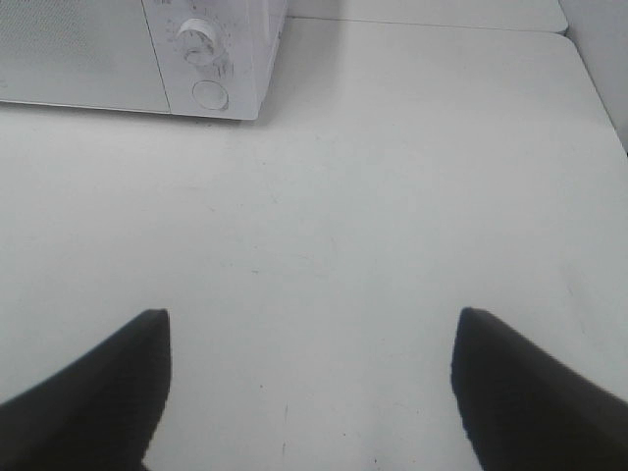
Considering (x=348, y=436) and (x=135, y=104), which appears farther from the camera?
(x=135, y=104)

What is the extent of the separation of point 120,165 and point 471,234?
0.351 m

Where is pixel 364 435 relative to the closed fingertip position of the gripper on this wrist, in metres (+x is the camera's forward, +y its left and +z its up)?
(0.219, -0.035, -0.119)

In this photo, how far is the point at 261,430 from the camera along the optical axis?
1.116 ft

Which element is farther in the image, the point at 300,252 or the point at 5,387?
the point at 300,252

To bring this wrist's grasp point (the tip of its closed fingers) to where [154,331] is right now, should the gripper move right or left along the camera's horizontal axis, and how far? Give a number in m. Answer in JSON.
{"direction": "left", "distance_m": 0.034}

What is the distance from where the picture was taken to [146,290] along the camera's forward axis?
1.334ft

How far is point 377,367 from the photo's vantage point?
1.213 feet

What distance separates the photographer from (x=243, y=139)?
0.527m

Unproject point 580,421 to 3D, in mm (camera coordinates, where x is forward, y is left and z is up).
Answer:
(73, -39, -30)

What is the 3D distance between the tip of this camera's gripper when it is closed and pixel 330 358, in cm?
26.4

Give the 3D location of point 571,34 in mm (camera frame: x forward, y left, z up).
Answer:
(683, -356, 252)

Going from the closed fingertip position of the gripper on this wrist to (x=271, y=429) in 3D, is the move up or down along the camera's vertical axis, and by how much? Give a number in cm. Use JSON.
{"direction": "down", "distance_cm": 11.5}

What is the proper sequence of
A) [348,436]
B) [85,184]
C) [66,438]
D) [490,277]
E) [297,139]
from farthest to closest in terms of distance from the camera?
[297,139]
[85,184]
[490,277]
[348,436]
[66,438]

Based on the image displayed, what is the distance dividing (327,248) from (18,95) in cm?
36.9

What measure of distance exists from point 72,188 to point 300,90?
27.2 centimetres

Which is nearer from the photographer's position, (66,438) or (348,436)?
(66,438)

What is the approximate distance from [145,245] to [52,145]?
0.176m

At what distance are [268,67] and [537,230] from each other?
1.063ft

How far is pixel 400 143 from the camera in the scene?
1.737ft

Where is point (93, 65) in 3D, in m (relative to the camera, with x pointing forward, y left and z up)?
(0.485, 0.216, 0.149)

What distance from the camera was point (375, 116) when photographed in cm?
55.8

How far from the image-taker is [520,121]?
1.840 feet

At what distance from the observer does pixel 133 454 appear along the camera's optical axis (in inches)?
3.85

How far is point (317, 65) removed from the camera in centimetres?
61.8

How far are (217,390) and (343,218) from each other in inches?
7.46

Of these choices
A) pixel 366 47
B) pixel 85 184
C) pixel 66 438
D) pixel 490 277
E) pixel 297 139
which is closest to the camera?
pixel 66 438
